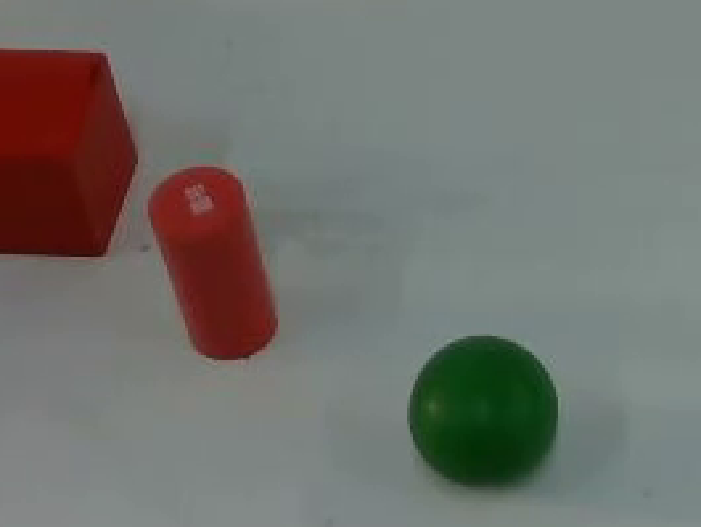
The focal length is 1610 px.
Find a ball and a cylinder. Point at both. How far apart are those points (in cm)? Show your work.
Ball: pixel (485, 411), depth ≈ 45.4 cm
Cylinder: pixel (210, 258), depth ≈ 47.8 cm
Gap in the image plane ≈ 9.3 cm
Depth gap = 47.8 - 45.4 = 2.4 cm
Total distance = sqrt(gap in the image plane^2 + depth gap^2) = sqrt(9.3^2 + 2.4^2) = 9.6 cm
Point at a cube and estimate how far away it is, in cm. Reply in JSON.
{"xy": [30, 152], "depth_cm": 50.8}
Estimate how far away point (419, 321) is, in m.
0.521
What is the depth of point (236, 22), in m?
0.625
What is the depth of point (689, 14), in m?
0.615
